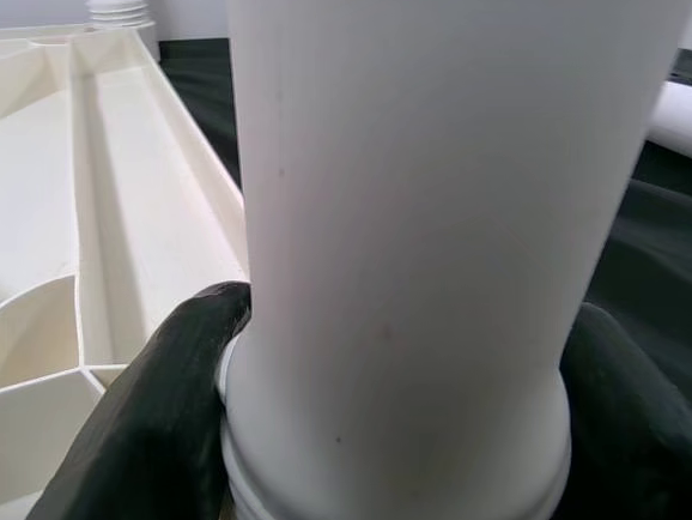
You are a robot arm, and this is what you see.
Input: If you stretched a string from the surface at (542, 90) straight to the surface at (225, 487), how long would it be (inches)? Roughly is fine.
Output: 2in
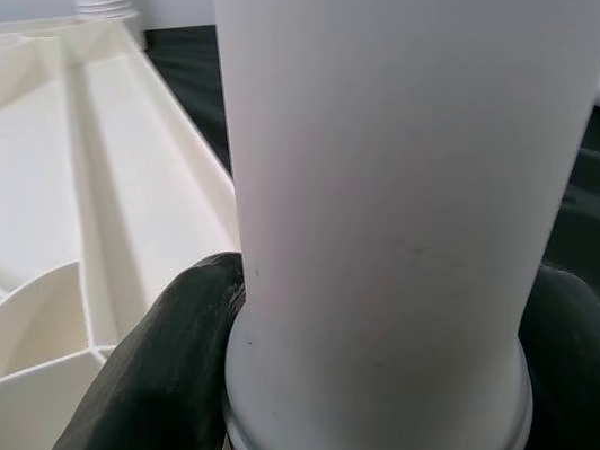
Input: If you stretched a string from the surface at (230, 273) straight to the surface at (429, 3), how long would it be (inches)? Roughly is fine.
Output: 2in
